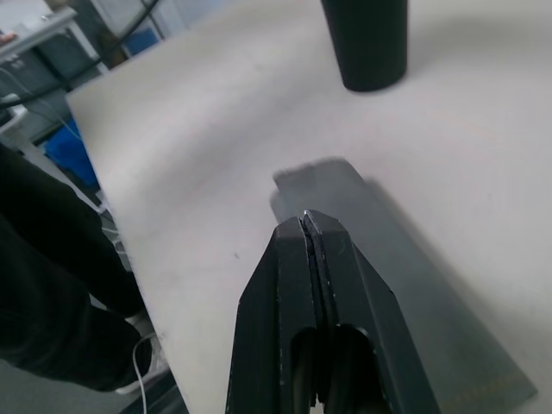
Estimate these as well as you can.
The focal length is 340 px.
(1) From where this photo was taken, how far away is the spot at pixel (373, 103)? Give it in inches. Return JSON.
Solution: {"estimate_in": 9.1}
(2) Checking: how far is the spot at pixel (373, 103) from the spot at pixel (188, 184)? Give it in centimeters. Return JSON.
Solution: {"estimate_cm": 14.5}
